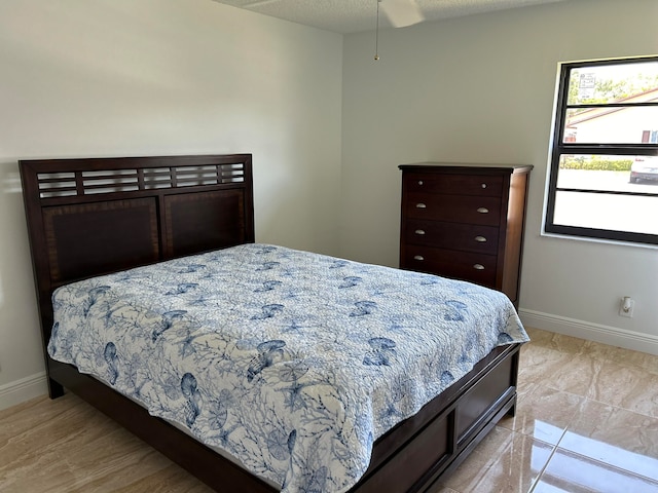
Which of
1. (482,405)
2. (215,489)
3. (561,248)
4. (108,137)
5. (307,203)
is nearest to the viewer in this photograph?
(215,489)

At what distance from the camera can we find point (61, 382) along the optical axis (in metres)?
2.68

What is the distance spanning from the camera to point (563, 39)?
131 inches

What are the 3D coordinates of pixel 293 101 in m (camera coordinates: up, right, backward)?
(1.18, -0.29, -4.09)

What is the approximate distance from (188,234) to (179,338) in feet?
4.72

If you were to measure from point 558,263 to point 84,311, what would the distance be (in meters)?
3.05

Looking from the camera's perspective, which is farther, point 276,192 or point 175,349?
point 276,192

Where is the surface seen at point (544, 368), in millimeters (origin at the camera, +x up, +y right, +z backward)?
(-755, 1335, -3141)

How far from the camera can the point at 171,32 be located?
10.4ft

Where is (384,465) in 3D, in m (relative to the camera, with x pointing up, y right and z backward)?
(-0.72, 0.18, -1.67)

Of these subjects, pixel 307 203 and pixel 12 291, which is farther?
pixel 307 203

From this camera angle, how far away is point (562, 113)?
351 cm

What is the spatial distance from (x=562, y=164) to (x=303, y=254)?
1.94m

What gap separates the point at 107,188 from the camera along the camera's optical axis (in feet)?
9.50

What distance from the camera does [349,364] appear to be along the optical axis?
168 centimetres

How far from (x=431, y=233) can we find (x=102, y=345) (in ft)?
7.56

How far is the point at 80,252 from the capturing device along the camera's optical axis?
9.06 feet

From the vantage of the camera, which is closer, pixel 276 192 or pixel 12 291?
pixel 12 291

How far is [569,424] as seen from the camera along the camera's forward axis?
254 centimetres

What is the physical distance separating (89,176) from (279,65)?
5.79 feet

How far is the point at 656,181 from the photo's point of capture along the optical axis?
3254 millimetres

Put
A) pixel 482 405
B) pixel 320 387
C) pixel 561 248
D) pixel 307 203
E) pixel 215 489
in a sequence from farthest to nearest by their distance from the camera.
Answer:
1. pixel 307 203
2. pixel 561 248
3. pixel 482 405
4. pixel 215 489
5. pixel 320 387

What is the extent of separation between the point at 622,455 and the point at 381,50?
3.30 m
